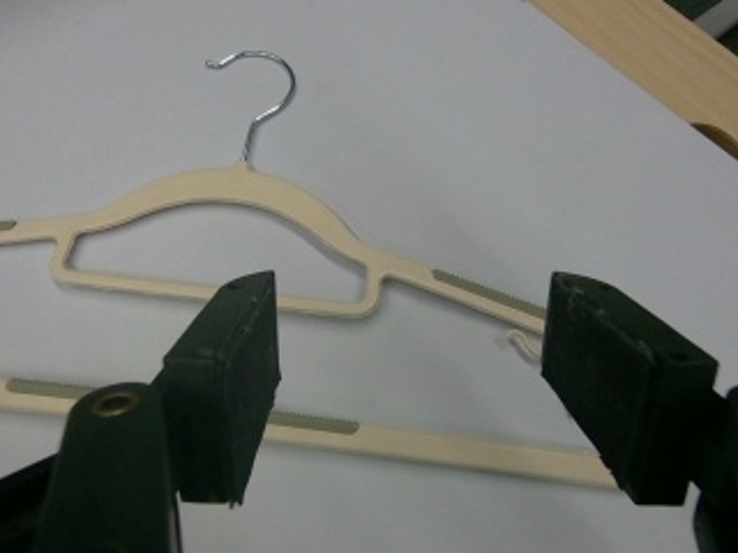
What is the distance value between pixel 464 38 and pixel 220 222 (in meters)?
0.18

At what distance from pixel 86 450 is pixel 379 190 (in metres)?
0.21

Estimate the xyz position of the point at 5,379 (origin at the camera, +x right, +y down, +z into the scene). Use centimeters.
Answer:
(-15.7, 4.4, 21.6)

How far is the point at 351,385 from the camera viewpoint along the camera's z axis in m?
0.22

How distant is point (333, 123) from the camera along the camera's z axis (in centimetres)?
27.2

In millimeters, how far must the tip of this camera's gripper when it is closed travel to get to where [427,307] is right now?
125

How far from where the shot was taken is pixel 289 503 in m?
0.20

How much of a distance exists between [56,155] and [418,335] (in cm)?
20.6

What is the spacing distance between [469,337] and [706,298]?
12.1 centimetres

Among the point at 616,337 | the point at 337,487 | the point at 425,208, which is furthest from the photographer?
the point at 425,208

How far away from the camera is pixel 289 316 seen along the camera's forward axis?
232 mm

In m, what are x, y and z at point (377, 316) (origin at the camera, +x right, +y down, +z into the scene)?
(0.004, 0.019, 0.233)

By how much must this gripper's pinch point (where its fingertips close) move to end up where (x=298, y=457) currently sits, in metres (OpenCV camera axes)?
(-0.038, 0.069, 0.097)

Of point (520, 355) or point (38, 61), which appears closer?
point (520, 355)

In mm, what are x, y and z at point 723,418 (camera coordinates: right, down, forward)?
(48, 19, 67)

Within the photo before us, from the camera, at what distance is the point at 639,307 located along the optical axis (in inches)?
3.35

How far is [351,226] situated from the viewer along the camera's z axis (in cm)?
24.9

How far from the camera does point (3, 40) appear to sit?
0.28 metres

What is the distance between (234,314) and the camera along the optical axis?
8.4 cm

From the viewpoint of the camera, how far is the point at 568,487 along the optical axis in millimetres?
209

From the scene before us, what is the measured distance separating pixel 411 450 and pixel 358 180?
134 mm

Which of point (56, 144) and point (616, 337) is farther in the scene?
point (56, 144)

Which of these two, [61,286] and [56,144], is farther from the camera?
[56,144]

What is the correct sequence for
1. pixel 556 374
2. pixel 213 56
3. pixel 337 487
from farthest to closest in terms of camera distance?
pixel 213 56 → pixel 337 487 → pixel 556 374

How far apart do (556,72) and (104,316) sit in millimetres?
276

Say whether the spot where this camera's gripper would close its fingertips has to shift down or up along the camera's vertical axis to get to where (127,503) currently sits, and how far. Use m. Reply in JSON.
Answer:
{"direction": "down", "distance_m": 0.017}

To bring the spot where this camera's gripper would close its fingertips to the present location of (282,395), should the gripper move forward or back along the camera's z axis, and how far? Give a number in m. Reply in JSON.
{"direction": "forward", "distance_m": 0.106}
